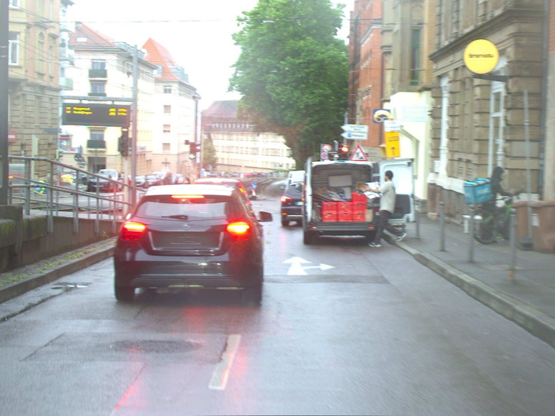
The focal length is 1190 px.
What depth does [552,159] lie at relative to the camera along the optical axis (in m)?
26.0

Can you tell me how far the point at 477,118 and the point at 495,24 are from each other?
15.4 ft

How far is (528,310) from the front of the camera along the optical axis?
12464 millimetres

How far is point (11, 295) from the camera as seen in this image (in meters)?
14.3

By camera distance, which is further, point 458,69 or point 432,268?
point 458,69

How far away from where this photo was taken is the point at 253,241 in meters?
13.6

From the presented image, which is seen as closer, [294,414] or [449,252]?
[294,414]

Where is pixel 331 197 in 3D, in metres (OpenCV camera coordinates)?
(1.30, -0.25, 28.46)

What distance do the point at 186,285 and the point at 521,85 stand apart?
1453 cm

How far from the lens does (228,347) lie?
11.1m

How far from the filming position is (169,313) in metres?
13.5

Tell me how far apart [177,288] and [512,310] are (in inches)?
146

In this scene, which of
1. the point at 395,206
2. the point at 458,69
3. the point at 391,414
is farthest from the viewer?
the point at 458,69

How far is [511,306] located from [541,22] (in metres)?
14.1

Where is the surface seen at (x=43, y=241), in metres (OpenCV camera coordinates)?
(-3.59, 0.51, 18.27)

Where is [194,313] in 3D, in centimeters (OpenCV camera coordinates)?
(-94, 120, 1350)

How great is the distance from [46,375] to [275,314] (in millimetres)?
4651

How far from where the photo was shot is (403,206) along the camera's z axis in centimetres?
2654

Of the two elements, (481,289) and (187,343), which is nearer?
(187,343)

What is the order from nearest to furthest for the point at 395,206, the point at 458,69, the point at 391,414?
the point at 391,414 < the point at 395,206 < the point at 458,69

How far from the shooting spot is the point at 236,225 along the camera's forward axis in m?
13.5

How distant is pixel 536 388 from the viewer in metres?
9.07

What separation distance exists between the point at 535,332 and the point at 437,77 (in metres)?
32.8
